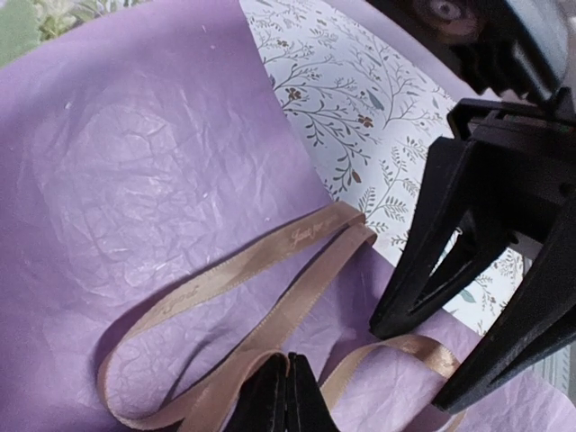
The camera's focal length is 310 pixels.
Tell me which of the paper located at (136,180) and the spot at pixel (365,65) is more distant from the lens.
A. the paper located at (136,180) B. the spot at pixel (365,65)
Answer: B
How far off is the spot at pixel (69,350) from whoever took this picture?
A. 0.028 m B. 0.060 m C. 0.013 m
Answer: B
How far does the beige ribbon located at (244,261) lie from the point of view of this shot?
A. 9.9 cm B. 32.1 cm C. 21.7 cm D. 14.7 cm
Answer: A
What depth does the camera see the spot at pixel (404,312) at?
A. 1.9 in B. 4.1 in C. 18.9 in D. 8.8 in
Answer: B
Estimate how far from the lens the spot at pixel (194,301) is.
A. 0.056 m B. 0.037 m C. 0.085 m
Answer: C
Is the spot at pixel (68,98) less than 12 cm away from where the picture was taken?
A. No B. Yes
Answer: B
